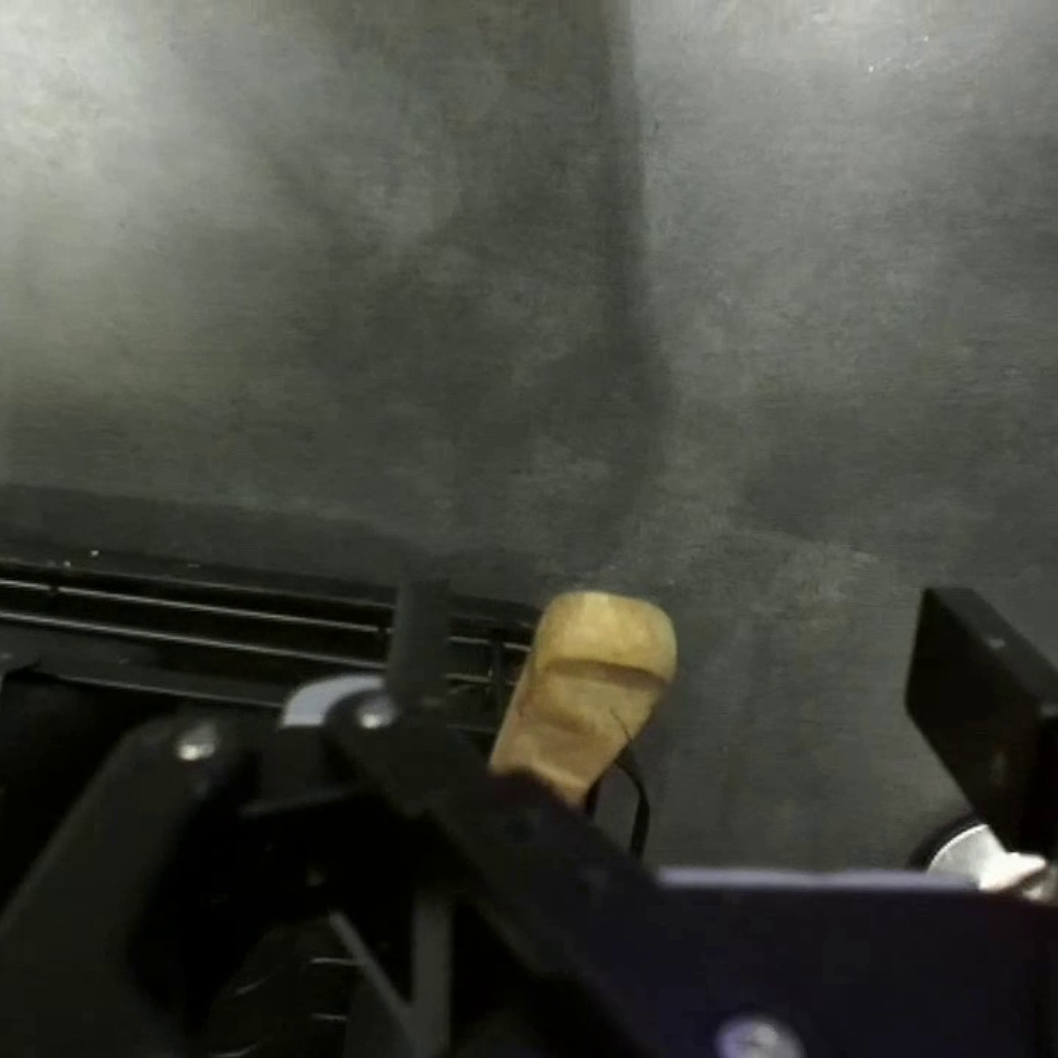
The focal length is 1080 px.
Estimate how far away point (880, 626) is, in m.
0.396
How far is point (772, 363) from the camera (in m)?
0.364
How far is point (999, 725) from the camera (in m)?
0.137
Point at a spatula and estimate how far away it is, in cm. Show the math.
Position in the image: (589, 678)
Endpoints: (523, 664), (649, 721)
Apparent span = √((649 - 523)² + (721 - 664)²) = 138 px
True span ≈ 2.8 cm
Depth = focal length · true span / apparent span = 1080 · 2.8 / 138 = 21.9 cm
